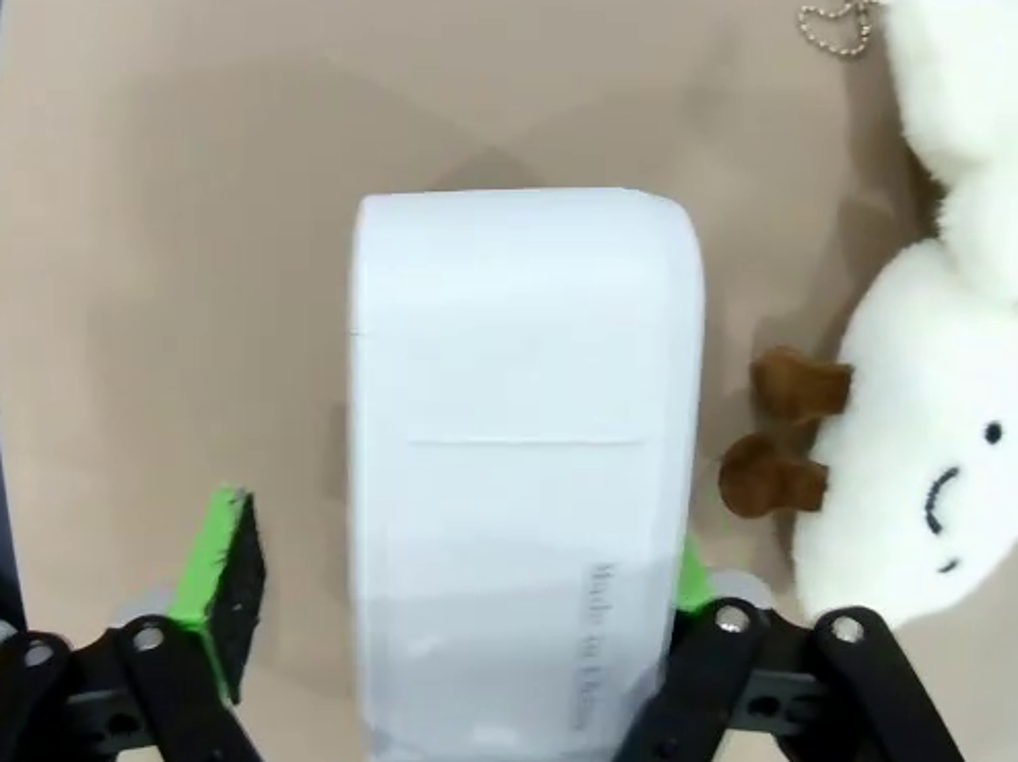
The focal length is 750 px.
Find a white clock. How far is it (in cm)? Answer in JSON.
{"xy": [524, 468], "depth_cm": 9.7}
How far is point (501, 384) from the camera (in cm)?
9.5
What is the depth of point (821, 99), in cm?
16.5
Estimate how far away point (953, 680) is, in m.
0.194
